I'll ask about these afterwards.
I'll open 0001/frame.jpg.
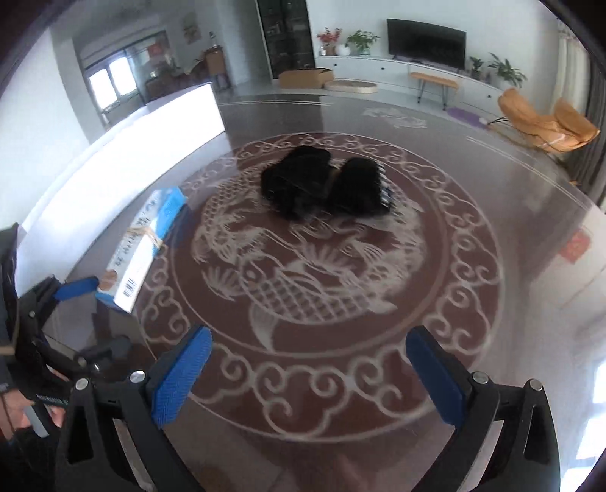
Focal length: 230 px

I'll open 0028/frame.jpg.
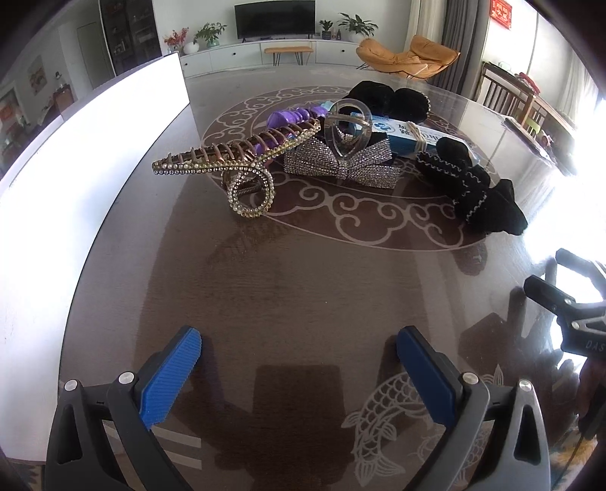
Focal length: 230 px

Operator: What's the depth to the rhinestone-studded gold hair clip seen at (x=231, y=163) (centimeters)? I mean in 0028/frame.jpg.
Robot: 11.5 cm
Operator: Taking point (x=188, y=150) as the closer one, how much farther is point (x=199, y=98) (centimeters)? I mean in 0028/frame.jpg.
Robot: 9.3 cm
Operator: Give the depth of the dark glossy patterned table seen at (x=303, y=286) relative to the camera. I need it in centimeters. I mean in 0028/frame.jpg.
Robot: 12.6 cm
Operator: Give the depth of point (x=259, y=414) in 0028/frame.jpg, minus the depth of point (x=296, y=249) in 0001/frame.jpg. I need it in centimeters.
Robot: -7.7 cm
